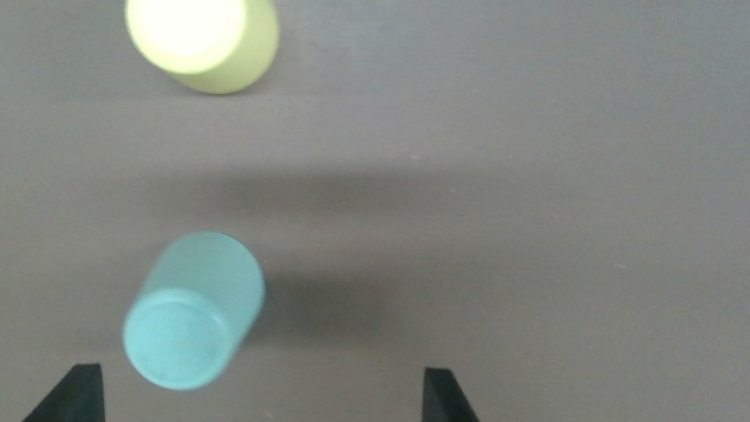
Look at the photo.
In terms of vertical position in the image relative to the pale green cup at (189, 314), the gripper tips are further down.
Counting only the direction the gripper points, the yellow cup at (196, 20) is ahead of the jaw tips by 4.0 in.
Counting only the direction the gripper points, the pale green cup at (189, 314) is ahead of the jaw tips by 4.3 in.
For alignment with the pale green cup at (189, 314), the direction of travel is left.
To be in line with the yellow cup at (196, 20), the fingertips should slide 1.5 in left.
